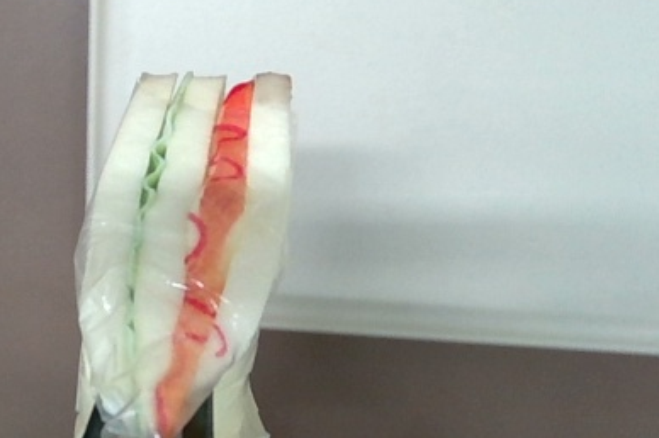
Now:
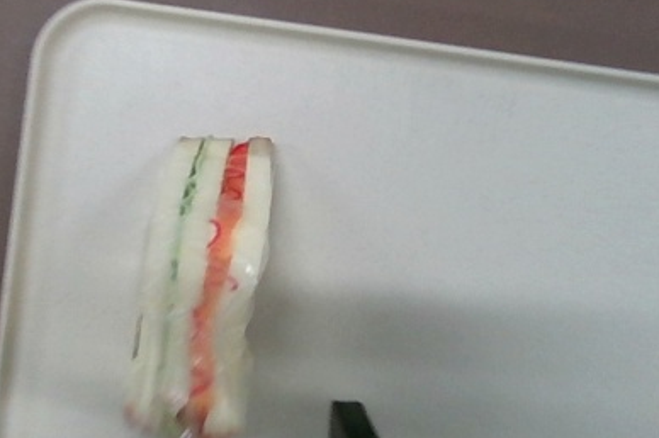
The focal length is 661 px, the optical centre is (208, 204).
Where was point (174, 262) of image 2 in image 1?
moved
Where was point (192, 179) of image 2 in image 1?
moved
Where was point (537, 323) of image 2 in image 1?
[555, 103]
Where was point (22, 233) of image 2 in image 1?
[98, 71]
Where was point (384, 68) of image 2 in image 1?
out of view
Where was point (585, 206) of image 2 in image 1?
out of view
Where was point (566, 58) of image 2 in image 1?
out of view
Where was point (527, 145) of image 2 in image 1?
out of view
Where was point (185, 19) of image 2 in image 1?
out of view
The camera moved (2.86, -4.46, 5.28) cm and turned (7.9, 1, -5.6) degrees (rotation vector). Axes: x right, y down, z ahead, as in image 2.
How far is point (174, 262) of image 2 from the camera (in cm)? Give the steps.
Match in image 1: it moved, so can't triangulate
Depth ≈ 26.3 cm
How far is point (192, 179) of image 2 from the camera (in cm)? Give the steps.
Match in image 1: it moved, so can't triangulate
Depth ≈ 29.2 cm
